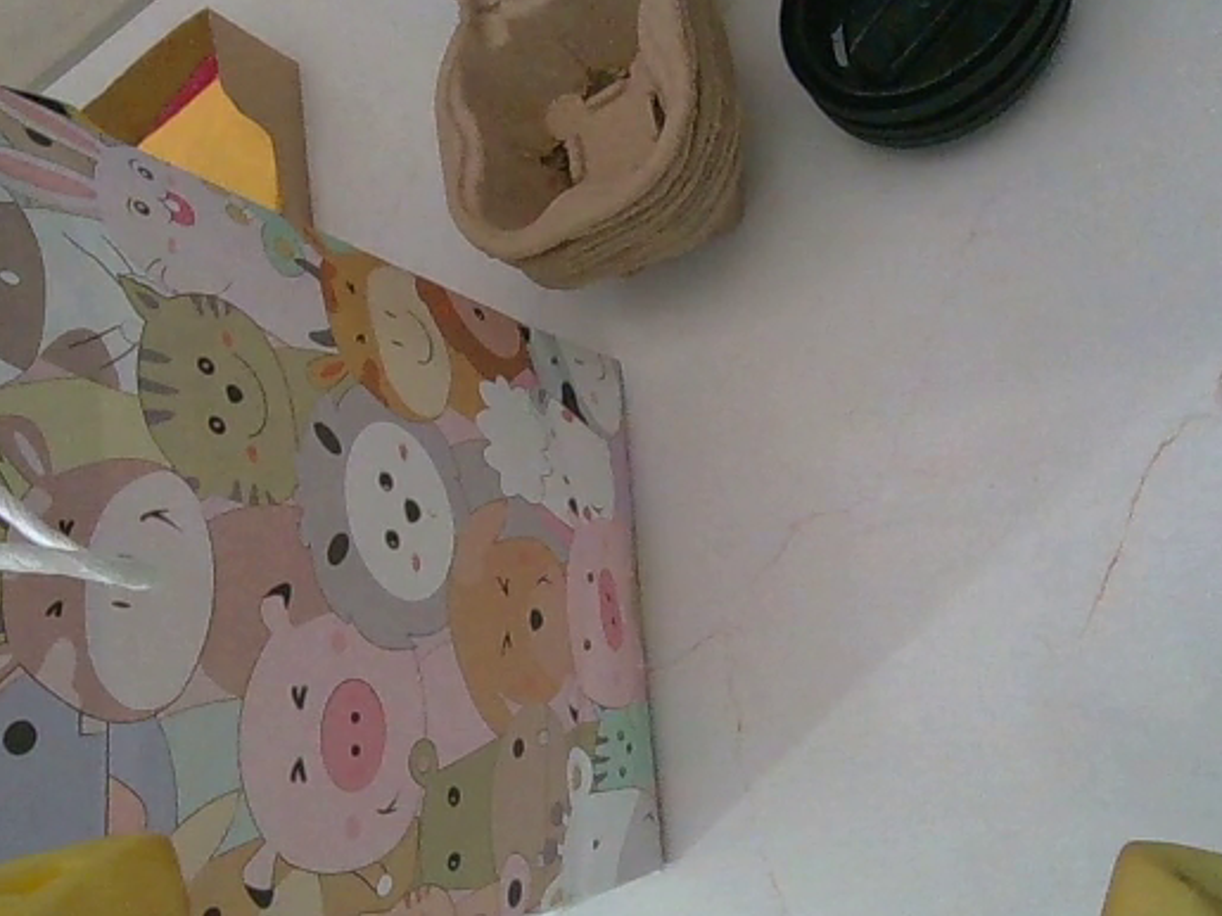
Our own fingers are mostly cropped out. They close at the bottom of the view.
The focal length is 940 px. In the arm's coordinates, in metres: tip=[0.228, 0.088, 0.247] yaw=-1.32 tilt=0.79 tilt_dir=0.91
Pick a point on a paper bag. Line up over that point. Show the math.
Paper bag: pixel (352, 575)
Spot straight below the gripper: (1035, 740)
Offset right in the picture ≈ -0.125 m
Offset up in the picture ≈ 0.043 m
Picture right, in the arm's axes = (cos(yaw), sin(yaw)) = (cos(-1.32), sin(-1.32)) = (0.248, -0.969)
Picture up, in the arm's axes = (-sin(yaw), cos(yaw)) = (0.969, 0.248)
Move = offset right × picture right + offset up × picture up = -0.125 × (0.248, -0.969) + 0.043 × (0.969, 0.248) = (0.011, 0.132) m
New position = tip + move = (0.228, 0.088) + (0.011, 0.132) = (0.239, 0.220) m
Length of the move = √(0.011² + 0.132²) = 0.132 m
Lined up to begin with (within 0.02 m)? 0.132 ≥ 0.02, so no
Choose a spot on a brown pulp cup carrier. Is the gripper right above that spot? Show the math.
Brown pulp cup carrier: pixel (589, 124)
Spot straight below the gripper: (1035, 740)
Offset right in the picture ≈ -0.145 m
Offset up in the picture ≈ 0.233 m
Picture right, in the arm's axes = (cos(yaw), sin(yaw)) = (cos(-1.32), sin(-1.32)) = (0.248, -0.969)
Picture up, in the arm's axes = (-sin(yaw), cos(yaw)) = (0.969, 0.248)
Move = offset right × picture right + offset up × picture up = -0.145 × (0.248, -0.969) + 0.233 × (0.969, 0.248) = (0.190, 0.198) m
New position = tip + move = (0.228, 0.088) + (0.190, 0.198) = (0.418, 0.286) m
Length of the move = √(0.190² + 0.198²) = 0.274 m
Lined up (within 0.02 m)? 0.274 ≥ 0.02, so no
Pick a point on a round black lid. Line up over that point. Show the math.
Round black lid: pixel (924, 53)
Spot straight below the gripper: (1035, 740)
Offset right in the picture ≈ -0.020 m
Offset up in the picture ≈ 0.228 m
Picture right, in the arm's axes = (cos(yaw), sin(yaw)) = (cos(-1.32), sin(-1.32)) = (0.248, -0.969)
Picture up, in the arm's axes = (-sin(yaw), cos(yaw)) = (0.969, 0.248)
Move = offset right × picture right + offset up × picture up = -0.020 × (0.248, -0.969) + 0.228 × (0.969, 0.248) = (0.216, 0.076) m
New position = tip + move = (0.228, 0.088) + (0.216, 0.076) = (0.444, 0.164) m
Length of the move = √(0.216² + 0.076²) = 0.229 m
Lined up to begin with (within 0.02 m)? 0.229 ≥ 0.02, so no
